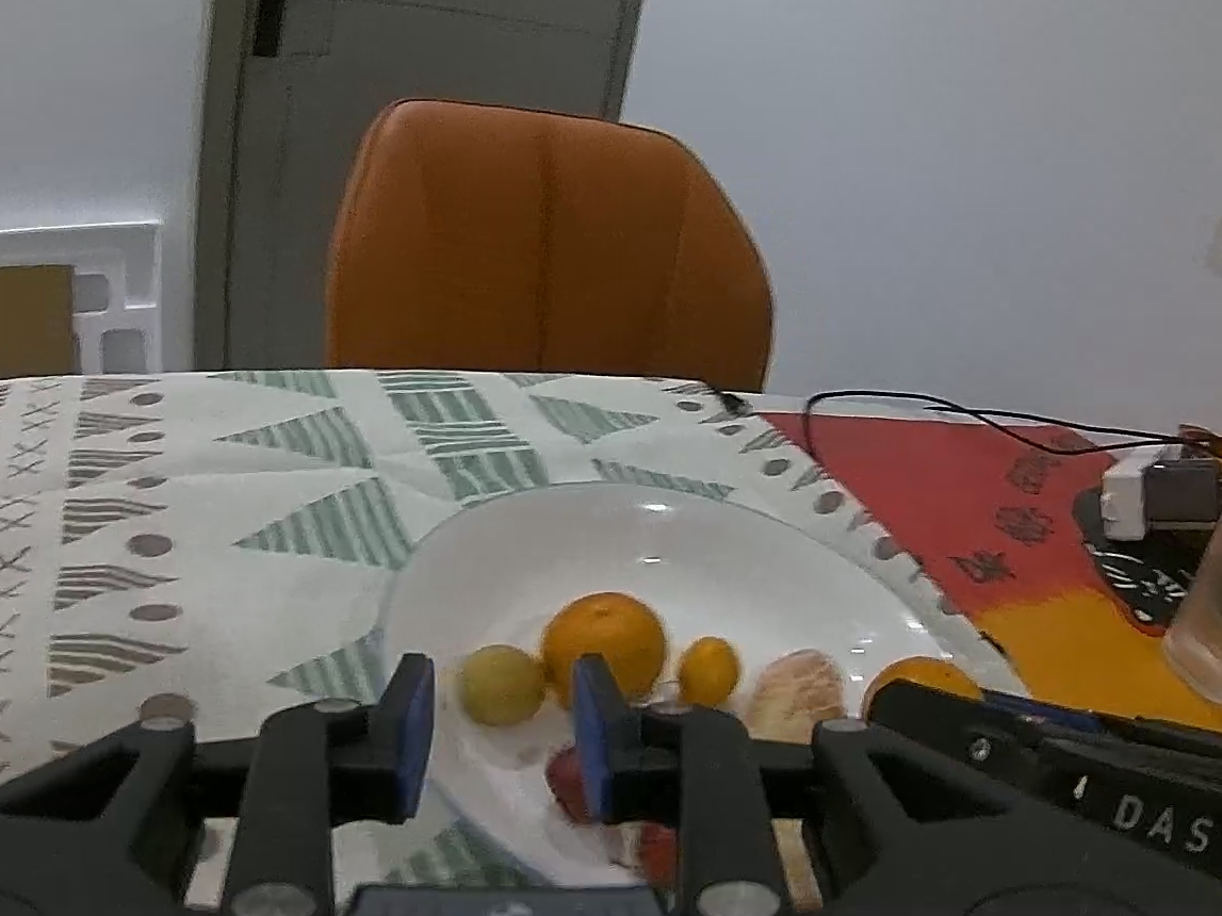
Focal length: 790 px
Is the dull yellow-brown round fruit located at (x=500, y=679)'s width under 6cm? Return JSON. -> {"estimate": true}
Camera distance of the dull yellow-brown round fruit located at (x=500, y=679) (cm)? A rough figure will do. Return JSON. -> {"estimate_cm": 24}
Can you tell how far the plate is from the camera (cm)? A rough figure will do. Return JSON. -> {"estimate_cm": 32}
